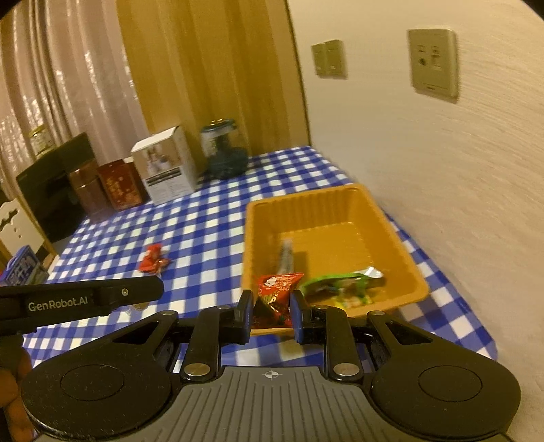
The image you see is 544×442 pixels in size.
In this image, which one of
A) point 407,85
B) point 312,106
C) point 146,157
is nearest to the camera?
point 407,85

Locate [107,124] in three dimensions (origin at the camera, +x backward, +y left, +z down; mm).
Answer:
(-1299, 1067, -720)

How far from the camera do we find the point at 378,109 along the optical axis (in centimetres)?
37.6

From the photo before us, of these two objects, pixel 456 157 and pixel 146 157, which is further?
pixel 146 157

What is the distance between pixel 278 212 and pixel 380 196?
20.8 cm

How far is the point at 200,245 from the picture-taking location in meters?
0.498

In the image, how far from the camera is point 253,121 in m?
0.748

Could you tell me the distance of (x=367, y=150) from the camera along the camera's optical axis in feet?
1.530

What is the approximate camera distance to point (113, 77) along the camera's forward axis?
1.141m

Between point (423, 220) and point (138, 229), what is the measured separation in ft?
2.104

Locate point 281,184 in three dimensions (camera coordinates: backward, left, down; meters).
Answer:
(-0.633, -0.027, -0.127)

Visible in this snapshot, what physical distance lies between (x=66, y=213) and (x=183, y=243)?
0.790 metres

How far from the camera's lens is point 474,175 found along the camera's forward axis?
0.716 ft

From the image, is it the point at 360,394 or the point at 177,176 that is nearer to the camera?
the point at 360,394

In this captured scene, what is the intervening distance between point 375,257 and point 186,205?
0.492m

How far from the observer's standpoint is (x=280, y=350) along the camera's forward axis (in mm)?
290

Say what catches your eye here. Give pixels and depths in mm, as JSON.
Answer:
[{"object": "green snack packet", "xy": [340, 286], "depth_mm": 312}, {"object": "cream wall", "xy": [442, 177], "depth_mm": 279}, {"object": "blue-and-white checked tablecloth", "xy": [211, 231], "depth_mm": 529}, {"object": "red snack packet", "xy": [277, 289], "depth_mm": 146}, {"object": "orange ribbed tray", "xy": [401, 252], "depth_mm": 290}]

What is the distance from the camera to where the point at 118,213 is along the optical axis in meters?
0.713
